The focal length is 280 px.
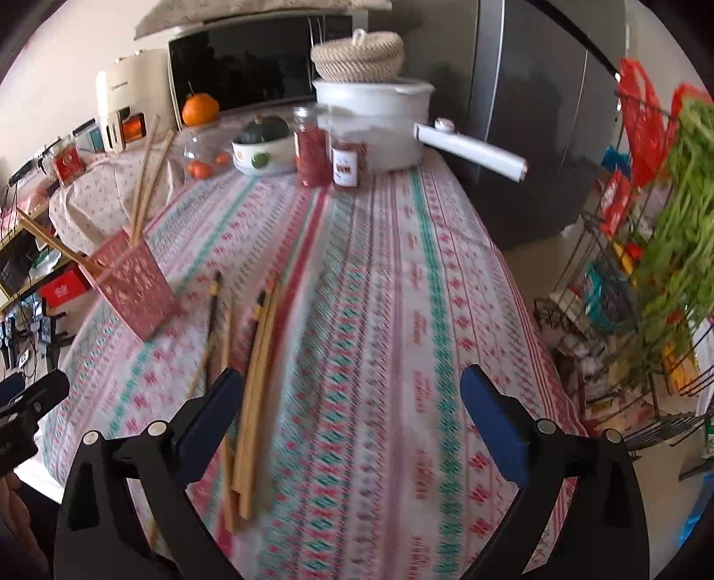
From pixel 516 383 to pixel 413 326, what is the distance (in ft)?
0.39

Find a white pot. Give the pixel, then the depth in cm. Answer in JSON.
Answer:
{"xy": [379, 120], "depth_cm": 40.3}

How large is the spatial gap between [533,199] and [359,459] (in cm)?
86.4

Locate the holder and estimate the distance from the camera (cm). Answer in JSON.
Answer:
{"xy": [133, 290], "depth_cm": 21.5}

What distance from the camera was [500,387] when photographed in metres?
0.21

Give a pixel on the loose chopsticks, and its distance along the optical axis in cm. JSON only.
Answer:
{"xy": [254, 379], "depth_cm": 22.2}

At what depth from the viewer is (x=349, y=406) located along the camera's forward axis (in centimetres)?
21.3

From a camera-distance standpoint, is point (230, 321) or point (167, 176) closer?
point (230, 321)

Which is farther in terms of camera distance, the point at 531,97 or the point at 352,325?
the point at 531,97

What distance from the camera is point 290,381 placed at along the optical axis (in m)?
0.23

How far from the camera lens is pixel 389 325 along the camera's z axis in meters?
0.27

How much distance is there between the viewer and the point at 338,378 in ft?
0.76

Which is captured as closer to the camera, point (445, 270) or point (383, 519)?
point (383, 519)

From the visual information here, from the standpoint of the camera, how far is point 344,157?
0.39m

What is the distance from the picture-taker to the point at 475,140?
38.9 cm

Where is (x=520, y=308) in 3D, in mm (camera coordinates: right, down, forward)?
(195, 15, 277)

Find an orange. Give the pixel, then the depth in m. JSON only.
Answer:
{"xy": [201, 109], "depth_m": 0.401}

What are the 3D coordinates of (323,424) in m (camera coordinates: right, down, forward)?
(-0.023, 0.102, 0.200)

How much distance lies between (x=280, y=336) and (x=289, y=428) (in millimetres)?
93

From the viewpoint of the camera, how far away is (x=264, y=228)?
0.38 meters

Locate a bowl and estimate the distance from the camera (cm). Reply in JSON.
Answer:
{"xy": [263, 151], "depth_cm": 43.4}

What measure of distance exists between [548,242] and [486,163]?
77.6cm
